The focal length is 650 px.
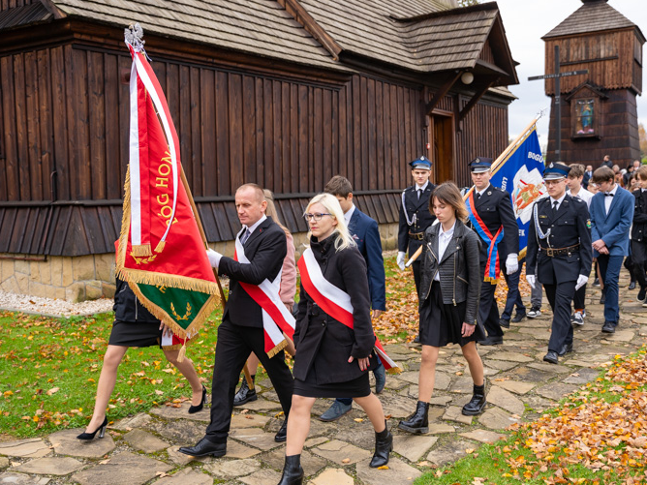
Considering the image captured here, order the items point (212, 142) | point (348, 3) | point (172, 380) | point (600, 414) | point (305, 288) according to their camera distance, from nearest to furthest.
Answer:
point (305, 288) → point (600, 414) → point (172, 380) → point (212, 142) → point (348, 3)

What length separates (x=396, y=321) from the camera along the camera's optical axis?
30.0 ft

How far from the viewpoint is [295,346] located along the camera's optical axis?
4489 mm

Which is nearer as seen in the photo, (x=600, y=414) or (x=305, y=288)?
(x=305, y=288)

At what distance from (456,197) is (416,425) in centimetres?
189

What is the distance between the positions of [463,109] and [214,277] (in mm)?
15420

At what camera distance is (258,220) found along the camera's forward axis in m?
4.75

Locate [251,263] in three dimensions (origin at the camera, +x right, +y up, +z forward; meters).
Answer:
(-0.52, -0.15, 4.62)

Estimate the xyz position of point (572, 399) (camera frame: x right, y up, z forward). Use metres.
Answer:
(2.30, -1.44, 5.92)

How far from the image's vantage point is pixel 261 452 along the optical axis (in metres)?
4.93

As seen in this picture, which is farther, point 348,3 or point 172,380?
point 348,3

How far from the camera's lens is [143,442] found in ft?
16.8

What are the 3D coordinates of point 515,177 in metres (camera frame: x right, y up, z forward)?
(2.72, 0.92, 9.12)

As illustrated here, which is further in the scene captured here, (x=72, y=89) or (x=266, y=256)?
(x=72, y=89)

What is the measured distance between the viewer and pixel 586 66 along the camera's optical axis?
106 ft

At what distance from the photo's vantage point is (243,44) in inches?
458

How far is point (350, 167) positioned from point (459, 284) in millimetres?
9825

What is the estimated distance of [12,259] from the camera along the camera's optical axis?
33.2ft

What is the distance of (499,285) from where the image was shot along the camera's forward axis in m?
12.6

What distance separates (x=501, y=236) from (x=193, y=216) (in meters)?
4.43

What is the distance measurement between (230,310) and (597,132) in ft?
102

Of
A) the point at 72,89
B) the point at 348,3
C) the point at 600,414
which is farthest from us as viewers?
the point at 348,3

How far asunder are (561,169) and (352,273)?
161 inches
